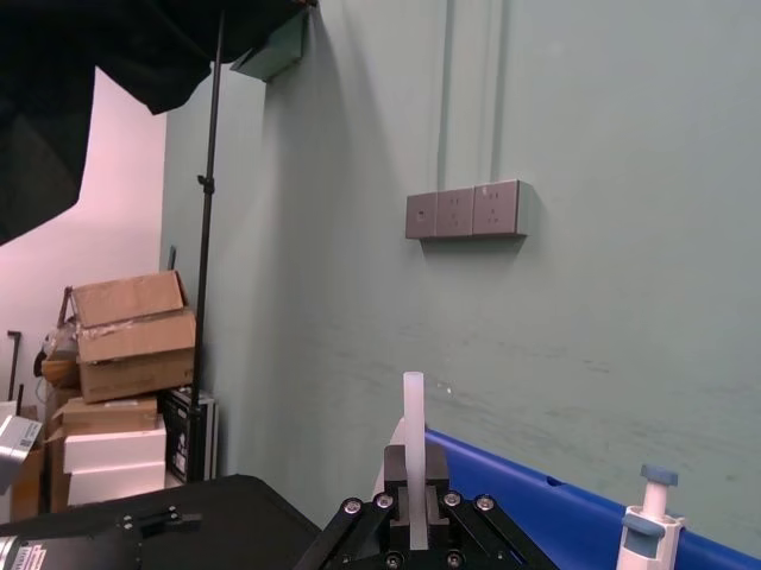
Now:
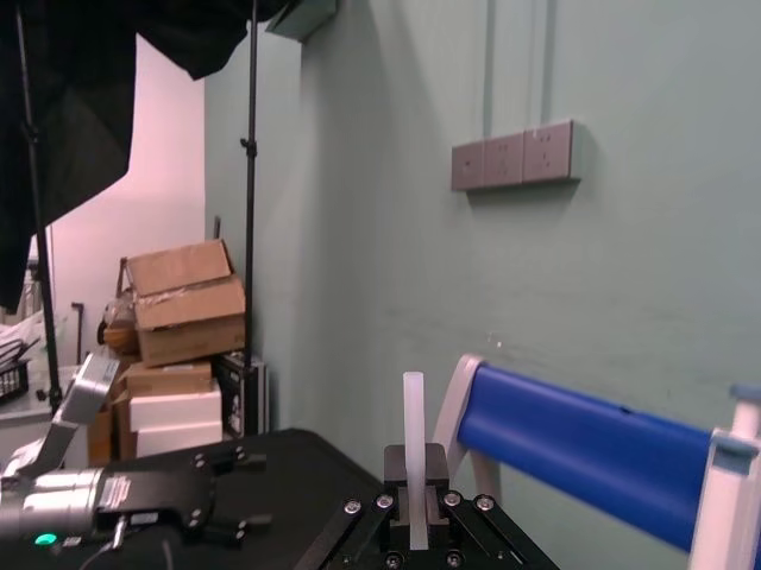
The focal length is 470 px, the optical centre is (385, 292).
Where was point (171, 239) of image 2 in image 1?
[123, 267]
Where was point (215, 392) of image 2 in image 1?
[160, 430]
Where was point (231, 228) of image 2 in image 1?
[186, 260]
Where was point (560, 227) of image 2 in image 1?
[507, 279]
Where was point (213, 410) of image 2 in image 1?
[157, 449]
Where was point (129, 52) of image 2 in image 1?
[86, 85]
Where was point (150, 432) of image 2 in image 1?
[85, 474]
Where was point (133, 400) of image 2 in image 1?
[69, 439]
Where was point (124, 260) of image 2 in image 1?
[69, 289]
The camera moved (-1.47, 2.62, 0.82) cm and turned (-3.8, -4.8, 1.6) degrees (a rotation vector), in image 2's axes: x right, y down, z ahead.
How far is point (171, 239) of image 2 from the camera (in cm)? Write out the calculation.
Same point in image 1: (123, 267)
Lens distortion: small
With the camera's turn undone = (123, 267) rotated by (3.8, 4.8, -1.6) degrees = (170, 244)
Shift in y = 244 − 239 = 5 px, too small to triangulate
Depth ≈ 252.9 cm
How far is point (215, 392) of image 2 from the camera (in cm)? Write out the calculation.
Same point in image 1: (160, 430)
Lens distortion: small
With the camera's turn undone = (160, 430) rotated by (3.8, 4.8, -1.6) degrees = (213, 398)
Shift in y = 398 − 392 = 6 px, too small to triangulate
Depth ≈ 176.4 cm
